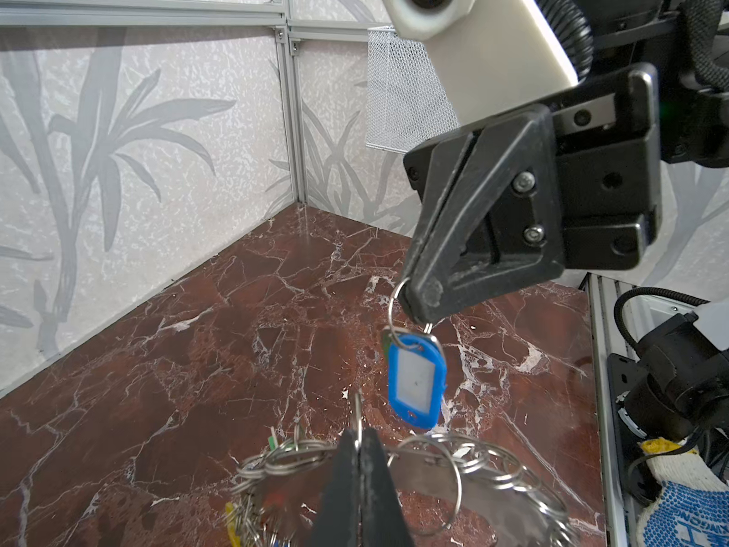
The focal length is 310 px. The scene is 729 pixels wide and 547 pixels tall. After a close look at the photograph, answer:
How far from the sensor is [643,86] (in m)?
0.105

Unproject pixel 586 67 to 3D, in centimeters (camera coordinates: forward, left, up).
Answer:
(12.7, -9.1, 7.9)

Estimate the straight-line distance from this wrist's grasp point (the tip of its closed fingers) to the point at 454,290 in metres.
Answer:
0.060

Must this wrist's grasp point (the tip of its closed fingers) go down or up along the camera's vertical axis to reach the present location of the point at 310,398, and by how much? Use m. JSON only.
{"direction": "down", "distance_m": 0.108}

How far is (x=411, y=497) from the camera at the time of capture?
33.6 centimetres

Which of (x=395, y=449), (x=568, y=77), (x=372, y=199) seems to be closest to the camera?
(x=395, y=449)

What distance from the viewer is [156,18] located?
0.439 metres

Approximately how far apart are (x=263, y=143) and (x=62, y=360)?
544 mm

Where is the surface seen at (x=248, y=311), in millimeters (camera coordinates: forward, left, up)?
(532, 203, -62)

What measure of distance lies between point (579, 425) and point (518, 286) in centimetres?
39.2

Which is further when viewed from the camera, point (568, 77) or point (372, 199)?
point (372, 199)

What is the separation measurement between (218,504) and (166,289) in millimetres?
377

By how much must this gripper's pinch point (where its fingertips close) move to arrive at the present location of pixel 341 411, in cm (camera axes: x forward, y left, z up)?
(31.1, 2.8, -11.9)

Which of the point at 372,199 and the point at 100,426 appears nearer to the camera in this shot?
the point at 100,426

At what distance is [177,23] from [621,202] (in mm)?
617

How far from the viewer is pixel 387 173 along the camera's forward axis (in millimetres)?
748

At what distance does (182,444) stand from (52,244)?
335mm

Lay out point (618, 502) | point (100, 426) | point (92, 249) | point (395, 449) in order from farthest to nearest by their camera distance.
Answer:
point (92, 249), point (100, 426), point (618, 502), point (395, 449)

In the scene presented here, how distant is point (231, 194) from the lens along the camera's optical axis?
0.694 m

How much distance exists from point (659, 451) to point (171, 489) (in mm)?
545

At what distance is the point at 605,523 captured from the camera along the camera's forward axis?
1.074ft

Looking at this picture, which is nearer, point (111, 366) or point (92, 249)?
point (111, 366)

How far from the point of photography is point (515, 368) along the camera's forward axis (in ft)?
1.530

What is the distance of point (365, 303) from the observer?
556 mm

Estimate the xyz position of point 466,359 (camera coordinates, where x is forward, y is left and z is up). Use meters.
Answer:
(0.474, -0.157, -0.124)

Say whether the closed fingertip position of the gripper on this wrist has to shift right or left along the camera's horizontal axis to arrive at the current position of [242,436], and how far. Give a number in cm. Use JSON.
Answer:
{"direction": "left", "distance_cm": 14.9}

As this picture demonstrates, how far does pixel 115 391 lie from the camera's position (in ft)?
1.349
